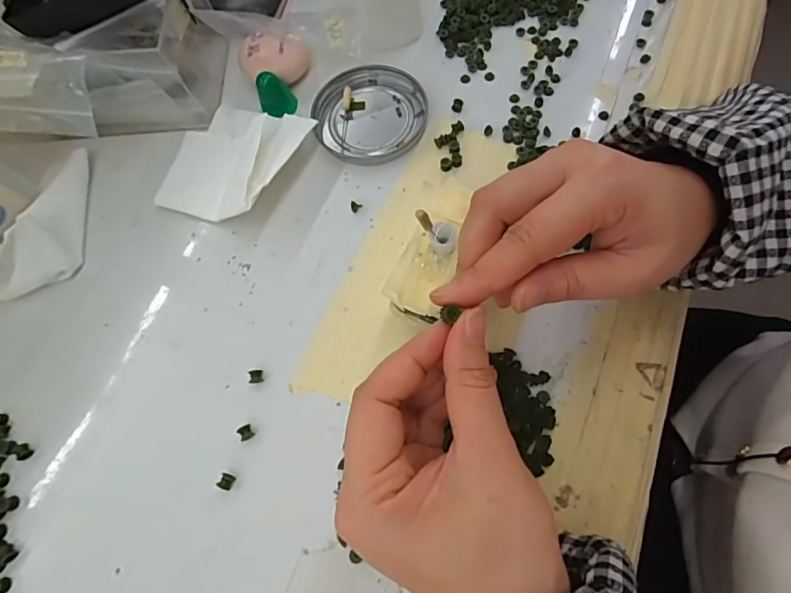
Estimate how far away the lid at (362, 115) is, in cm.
33.6
